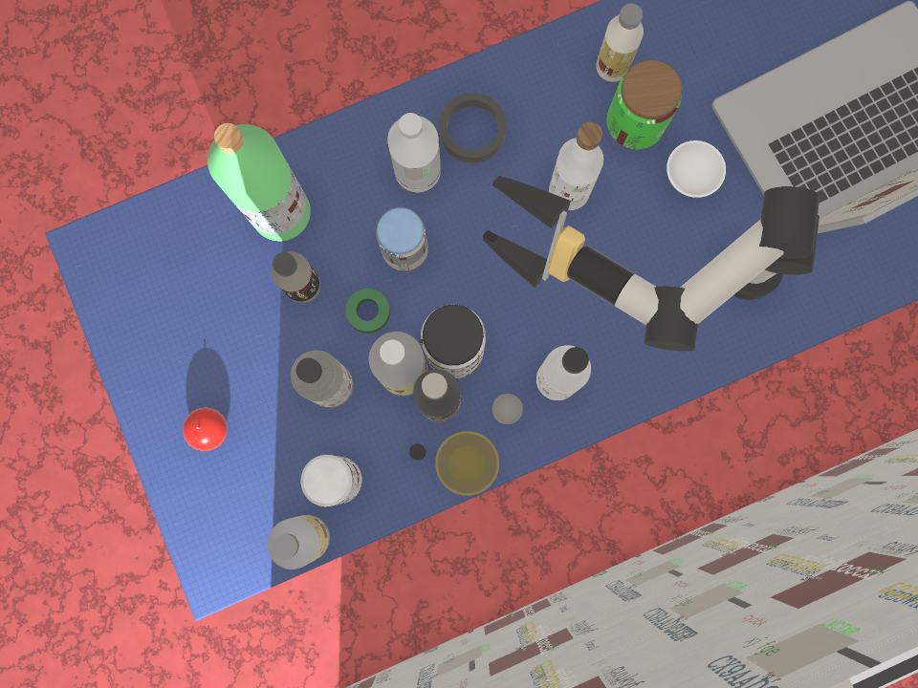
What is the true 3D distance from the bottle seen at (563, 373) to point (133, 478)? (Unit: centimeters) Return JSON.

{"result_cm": 128}

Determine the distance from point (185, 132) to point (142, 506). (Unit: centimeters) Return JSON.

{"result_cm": 86}

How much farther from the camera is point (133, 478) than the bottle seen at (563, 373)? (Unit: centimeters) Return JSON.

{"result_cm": 93}

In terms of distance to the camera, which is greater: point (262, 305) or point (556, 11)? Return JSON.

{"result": "point (556, 11)"}

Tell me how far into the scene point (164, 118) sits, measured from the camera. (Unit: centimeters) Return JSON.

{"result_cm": 219}

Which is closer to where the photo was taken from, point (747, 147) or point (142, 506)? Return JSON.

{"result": "point (747, 147)"}

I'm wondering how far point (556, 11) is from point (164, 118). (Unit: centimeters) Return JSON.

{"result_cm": 95}

